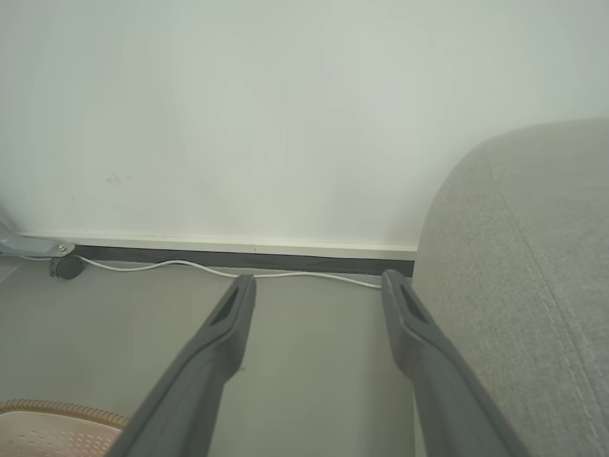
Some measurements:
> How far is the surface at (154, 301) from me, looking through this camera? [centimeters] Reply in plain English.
Looks like 65.6 centimetres.
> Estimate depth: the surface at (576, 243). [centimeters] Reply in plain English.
Approximately 15.0 centimetres.
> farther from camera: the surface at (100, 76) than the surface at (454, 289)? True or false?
True.
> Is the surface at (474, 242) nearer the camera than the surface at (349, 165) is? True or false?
True.
